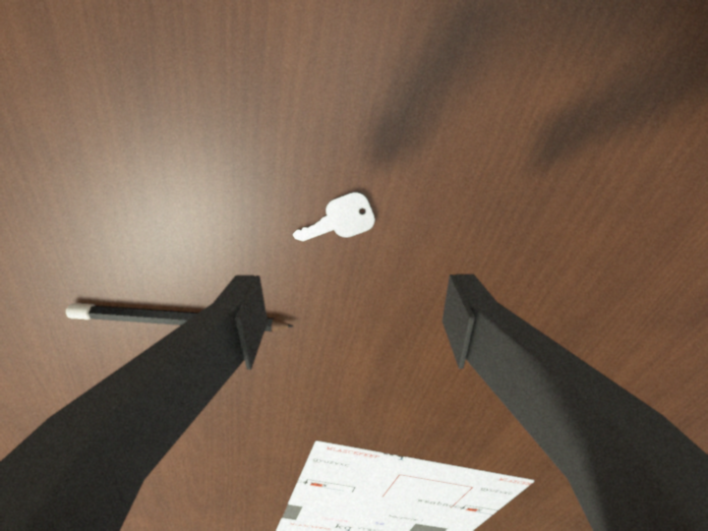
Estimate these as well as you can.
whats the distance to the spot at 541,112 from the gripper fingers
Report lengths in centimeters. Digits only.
11.3
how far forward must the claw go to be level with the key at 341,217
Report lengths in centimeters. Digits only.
6.2
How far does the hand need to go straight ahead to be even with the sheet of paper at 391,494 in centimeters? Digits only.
8.2
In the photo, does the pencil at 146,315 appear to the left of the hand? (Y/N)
Y
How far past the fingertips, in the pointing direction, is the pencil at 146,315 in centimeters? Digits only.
6.4
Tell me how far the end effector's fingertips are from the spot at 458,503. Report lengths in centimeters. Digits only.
34.2
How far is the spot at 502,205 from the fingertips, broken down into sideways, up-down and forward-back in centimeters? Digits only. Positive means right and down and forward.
(7.3, -1.1, 6.4)
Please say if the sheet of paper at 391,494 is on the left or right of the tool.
right
